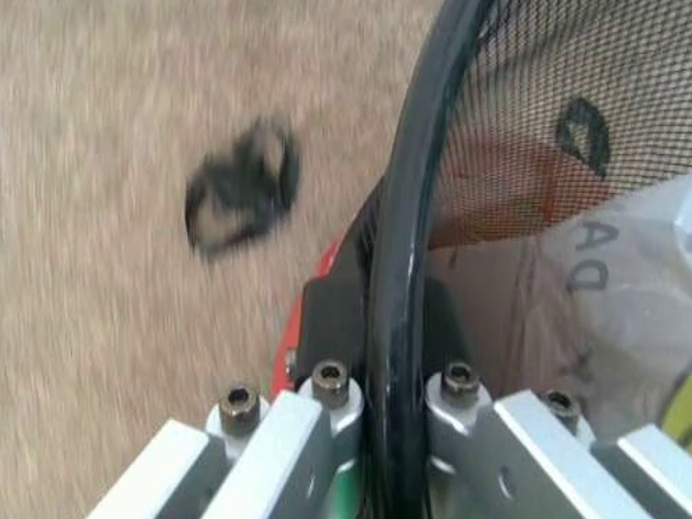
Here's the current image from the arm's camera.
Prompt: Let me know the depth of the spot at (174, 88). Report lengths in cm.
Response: 35.1 cm or so.

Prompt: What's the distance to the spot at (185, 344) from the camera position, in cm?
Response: About 31.4 cm from the camera.

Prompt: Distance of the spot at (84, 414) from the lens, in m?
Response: About 0.288 m.

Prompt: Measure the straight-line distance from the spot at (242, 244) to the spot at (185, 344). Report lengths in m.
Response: Best guess: 0.069 m.

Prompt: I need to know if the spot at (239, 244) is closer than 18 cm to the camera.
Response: no

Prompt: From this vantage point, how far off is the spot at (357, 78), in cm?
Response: It's about 39.9 cm away.

